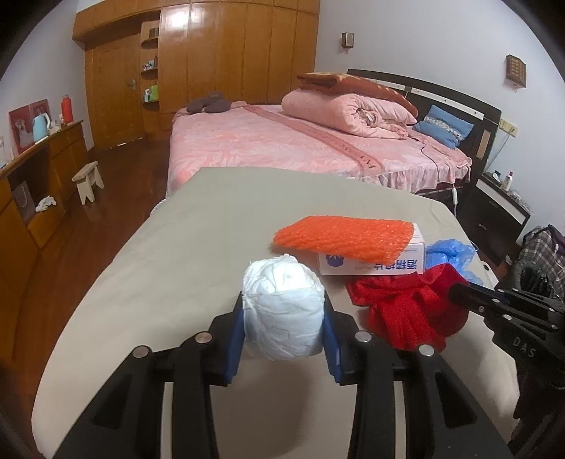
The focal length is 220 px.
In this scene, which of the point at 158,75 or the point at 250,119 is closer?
the point at 250,119

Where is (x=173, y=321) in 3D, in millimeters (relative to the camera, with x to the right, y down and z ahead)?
(-101, 75, 172)

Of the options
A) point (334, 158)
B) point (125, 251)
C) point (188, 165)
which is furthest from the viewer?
point (334, 158)

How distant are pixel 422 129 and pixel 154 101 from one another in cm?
311.8

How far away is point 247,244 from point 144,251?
135mm

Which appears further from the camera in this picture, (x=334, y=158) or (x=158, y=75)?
(x=158, y=75)

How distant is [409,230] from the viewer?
0.16m

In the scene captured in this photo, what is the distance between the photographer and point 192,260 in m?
0.23

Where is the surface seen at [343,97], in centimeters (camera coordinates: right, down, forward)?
(29.5, -69.8, 85.8)

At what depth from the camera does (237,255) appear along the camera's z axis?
9.54 inches

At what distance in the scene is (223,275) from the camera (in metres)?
0.22

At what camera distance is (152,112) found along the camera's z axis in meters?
2.22

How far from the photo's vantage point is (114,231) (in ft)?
3.44

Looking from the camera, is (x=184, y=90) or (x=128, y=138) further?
(x=128, y=138)

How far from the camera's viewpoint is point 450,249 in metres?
0.19

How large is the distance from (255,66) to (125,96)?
78.57 inches

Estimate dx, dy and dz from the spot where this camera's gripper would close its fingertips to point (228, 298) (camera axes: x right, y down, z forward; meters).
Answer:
(-0.052, 0.021, 0.069)

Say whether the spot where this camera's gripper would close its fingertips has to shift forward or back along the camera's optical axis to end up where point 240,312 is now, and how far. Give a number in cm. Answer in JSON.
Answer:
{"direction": "back", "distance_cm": 3.6}

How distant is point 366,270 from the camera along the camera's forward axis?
7.58 inches

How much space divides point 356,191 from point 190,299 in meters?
0.32

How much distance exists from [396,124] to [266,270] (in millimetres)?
1423

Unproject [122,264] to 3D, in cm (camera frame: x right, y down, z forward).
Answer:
(-19.7, 3.0, 21.2)

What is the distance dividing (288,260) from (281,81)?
3.42 meters

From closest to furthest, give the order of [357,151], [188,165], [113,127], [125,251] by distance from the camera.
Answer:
1. [125,251]
2. [188,165]
3. [357,151]
4. [113,127]

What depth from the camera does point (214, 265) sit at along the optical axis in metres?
0.23

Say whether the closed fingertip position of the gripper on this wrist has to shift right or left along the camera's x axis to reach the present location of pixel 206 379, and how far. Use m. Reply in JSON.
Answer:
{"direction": "left", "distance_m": 0.026}

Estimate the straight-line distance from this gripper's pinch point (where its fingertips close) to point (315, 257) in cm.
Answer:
12.2
